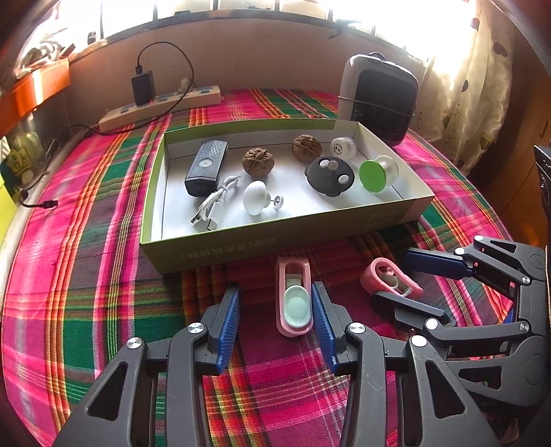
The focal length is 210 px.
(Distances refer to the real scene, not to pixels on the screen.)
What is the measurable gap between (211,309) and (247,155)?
138 mm

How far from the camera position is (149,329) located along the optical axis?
0.346 ft

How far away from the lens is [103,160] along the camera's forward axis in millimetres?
213

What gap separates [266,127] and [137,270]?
0.191 meters

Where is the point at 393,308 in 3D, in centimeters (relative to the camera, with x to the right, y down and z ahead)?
(7.3, 4.7, 11.1)

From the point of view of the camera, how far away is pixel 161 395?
0.081m

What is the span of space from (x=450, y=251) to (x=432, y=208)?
0.063 meters

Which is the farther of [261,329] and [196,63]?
[196,63]

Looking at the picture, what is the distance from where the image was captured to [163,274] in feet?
0.422

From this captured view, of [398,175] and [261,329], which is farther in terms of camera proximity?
[398,175]

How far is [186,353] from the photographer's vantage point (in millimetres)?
62

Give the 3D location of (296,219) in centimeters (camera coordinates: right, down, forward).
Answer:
(1.2, -0.8, 12.2)

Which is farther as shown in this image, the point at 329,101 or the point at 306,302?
the point at 329,101

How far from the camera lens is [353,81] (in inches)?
8.33

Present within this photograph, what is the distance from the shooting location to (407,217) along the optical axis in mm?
172

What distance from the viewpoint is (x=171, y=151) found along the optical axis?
200mm

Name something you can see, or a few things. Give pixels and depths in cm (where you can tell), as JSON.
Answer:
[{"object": "shallow green box", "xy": [276, 241], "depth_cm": 13.4}, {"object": "power strip", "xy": [162, 108], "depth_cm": 30.1}, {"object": "small heater", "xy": [377, 100], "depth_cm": 22.1}, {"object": "green-faced knob", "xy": [377, 174], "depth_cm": 18.2}, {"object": "white knob", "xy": [256, 197], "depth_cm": 15.0}, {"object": "plaid cloth", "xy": [86, 282]}]

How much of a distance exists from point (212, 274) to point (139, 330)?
6.3cm
